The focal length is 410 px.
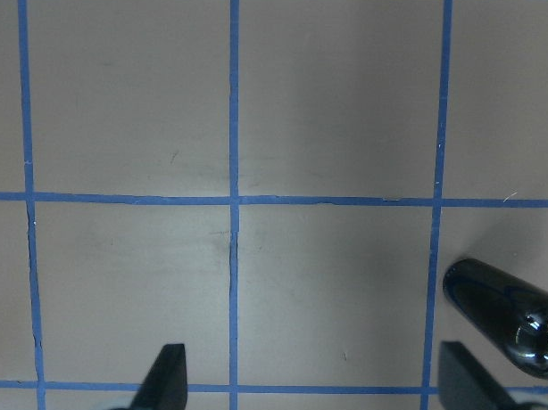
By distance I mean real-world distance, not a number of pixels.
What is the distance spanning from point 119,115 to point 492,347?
1.751 feet

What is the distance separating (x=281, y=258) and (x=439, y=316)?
0.685 feet

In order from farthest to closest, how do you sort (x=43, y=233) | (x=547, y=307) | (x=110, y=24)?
(x=43, y=233)
(x=110, y=24)
(x=547, y=307)

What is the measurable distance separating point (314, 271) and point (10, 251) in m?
0.37

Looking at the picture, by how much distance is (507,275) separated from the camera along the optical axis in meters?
0.43

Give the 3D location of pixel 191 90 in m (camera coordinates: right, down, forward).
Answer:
(-0.095, -0.132, 0.474)

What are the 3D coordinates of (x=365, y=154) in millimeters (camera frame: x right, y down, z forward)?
(107, -59, 483)

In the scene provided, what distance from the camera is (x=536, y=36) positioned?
465 millimetres

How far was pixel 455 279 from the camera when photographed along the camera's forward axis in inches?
18.56

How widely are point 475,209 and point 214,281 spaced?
1.066 feet

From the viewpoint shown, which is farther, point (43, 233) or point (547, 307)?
point (43, 233)

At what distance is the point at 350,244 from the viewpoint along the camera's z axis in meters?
0.50

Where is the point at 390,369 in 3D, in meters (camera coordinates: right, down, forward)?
(0.146, 0.206, 0.516)

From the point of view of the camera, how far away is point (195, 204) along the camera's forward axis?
491 mm

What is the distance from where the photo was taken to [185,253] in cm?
49.8

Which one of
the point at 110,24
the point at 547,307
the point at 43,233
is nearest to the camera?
the point at 547,307

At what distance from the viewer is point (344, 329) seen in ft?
1.67

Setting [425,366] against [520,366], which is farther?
[425,366]

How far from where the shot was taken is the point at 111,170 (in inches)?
19.13

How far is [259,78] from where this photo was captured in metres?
0.47

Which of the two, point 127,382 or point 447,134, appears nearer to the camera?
point 447,134

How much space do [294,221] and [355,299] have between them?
0.405 feet

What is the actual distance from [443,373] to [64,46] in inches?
19.71
